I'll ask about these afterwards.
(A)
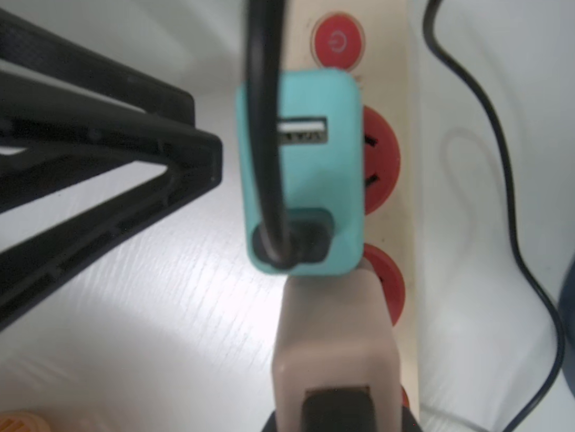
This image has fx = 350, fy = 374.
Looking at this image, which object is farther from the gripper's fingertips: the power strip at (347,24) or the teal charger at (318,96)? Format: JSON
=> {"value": "power strip"}
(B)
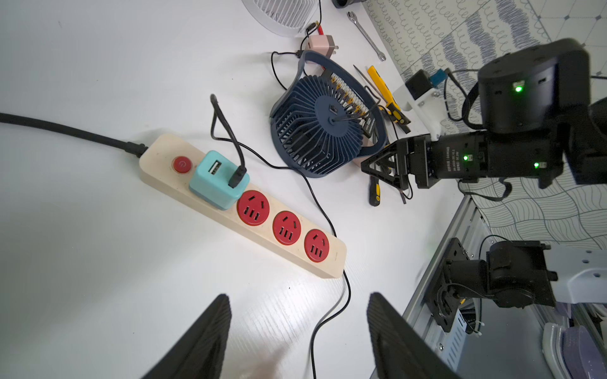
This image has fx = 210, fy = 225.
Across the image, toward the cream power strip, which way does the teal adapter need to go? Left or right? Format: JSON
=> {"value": "right"}
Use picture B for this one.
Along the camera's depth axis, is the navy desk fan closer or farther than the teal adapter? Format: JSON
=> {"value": "farther"}
